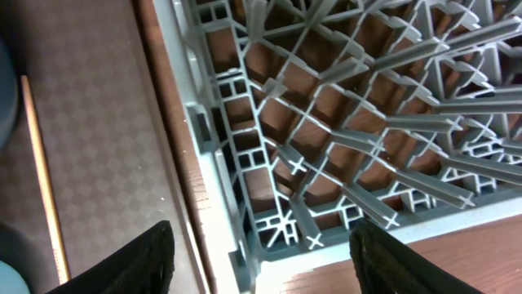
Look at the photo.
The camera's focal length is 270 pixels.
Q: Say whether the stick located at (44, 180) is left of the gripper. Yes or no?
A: yes
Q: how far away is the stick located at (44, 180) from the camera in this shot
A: ~256 millimeters
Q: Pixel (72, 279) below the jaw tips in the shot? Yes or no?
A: yes
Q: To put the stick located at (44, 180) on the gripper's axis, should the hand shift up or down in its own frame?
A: down
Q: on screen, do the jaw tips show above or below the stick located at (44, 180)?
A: below
